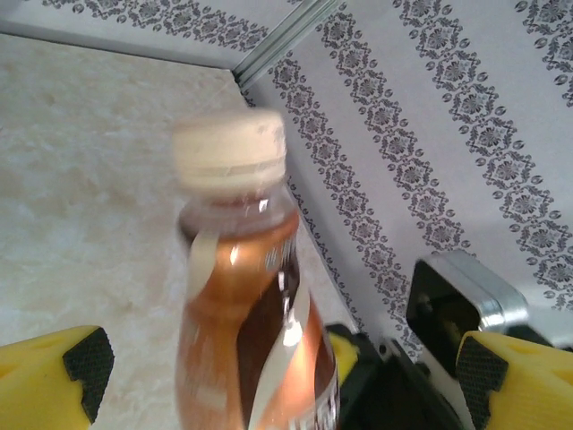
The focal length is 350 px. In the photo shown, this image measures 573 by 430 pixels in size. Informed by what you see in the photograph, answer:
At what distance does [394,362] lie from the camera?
0.182m

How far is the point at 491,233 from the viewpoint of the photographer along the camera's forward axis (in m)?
0.580

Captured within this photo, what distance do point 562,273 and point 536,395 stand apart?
610 mm

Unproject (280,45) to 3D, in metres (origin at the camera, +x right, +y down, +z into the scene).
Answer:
(0.000, -0.344, 0.699)

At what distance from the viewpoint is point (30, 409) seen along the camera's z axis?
66 millimetres

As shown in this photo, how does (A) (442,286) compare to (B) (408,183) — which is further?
(B) (408,183)

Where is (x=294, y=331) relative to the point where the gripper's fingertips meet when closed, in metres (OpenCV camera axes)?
(0.003, 0.001, 0.014)

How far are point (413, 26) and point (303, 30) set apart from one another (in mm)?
206

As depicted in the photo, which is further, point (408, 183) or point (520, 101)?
point (408, 183)

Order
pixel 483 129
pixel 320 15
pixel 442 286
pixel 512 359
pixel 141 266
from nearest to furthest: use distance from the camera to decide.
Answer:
pixel 512 359 < pixel 442 286 < pixel 141 266 < pixel 483 129 < pixel 320 15

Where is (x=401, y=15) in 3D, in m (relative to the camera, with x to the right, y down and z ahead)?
(0.201, -0.337, 0.581)

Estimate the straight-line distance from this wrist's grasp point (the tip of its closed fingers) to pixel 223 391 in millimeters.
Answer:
28

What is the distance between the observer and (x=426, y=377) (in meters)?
0.176

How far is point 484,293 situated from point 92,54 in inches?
21.27

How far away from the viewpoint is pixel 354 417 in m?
0.193

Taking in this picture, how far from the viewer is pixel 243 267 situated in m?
0.098

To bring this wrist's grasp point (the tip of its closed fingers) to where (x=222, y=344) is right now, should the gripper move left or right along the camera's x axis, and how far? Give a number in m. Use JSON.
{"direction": "left", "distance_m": 0.018}

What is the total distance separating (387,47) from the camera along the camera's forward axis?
60.5 cm

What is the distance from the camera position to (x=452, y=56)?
554 millimetres

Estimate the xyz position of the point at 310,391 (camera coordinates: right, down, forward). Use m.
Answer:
(0.010, 0.056, 0.113)

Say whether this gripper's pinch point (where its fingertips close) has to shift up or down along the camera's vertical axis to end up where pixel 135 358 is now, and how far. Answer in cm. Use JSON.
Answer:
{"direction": "down", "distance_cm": 11.3}

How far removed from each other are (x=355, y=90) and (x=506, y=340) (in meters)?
0.635

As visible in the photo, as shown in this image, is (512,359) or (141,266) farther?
(141,266)

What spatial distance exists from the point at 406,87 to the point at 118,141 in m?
0.469

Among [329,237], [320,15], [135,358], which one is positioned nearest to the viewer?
[135,358]

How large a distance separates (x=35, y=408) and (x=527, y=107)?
0.640 meters

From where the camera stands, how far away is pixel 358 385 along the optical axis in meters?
0.185
